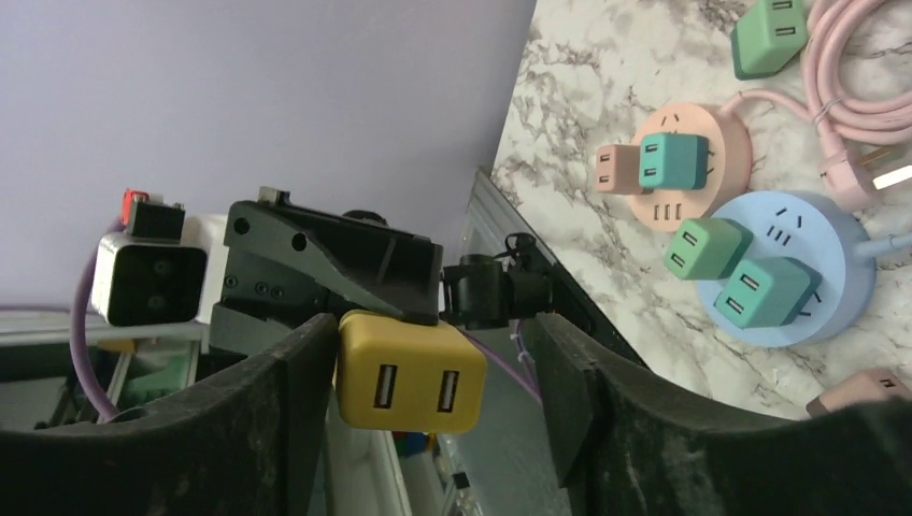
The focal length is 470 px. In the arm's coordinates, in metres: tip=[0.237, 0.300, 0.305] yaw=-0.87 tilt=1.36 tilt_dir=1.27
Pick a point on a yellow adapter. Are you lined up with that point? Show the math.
Yellow adapter: at (413, 368)
Spot straight below the gripper: (438, 318)
Error right in the image ~ 0.017 m (measured parallel to the ground, though from here the point appears left of the landing spot)
Error up in the image ~ -0.013 m
Image right, in the arm's axes = (cos(yaw), sin(yaw)) = (cos(-0.87), sin(-0.87)) = (0.645, -0.764)
Image up, in the arm's axes = (-sin(yaw), cos(yaw)) = (0.764, 0.645)
Move = error right * image right + error up * image up = 0.017 * (0.645, -0.764) + (-0.013) * (0.764, 0.645) = (0.001, -0.021) m
New position = tip + move = (0.237, 0.300) + (0.001, -0.021) = (0.238, 0.279) m
Distance to move = sqrt(0.001**2 + (-0.021)**2) = 0.021 m
Lined up (within 0.02 m)? 0.021 >= 0.02, so no
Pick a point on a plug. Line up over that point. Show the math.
Plug: at (770, 27)
Spot straight below the gripper: (438, 318)
Error right in the image ~ -0.046 m (measured parallel to the ground, though from here the point appears right of the landing spot)
Error up in the image ~ 0.180 m
Image right, in the arm's axes = (cos(yaw), sin(yaw)) = (cos(-0.87), sin(-0.87)) = (0.645, -0.764)
Image up, in the arm's axes = (-sin(yaw), cos(yaw)) = (0.764, 0.645)
Move = error right * image right + error up * image up = -0.046 * (0.645, -0.764) + 0.180 * (0.764, 0.645) = (0.108, 0.151) m
New position = tip + move = (0.237, 0.300) + (0.108, 0.151) = (0.345, 0.451) m
Distance to move = sqrt(0.108**2 + 0.151**2) = 0.186 m
Lined up before moving (within 0.02 m)? 0.186 >= 0.02, so no
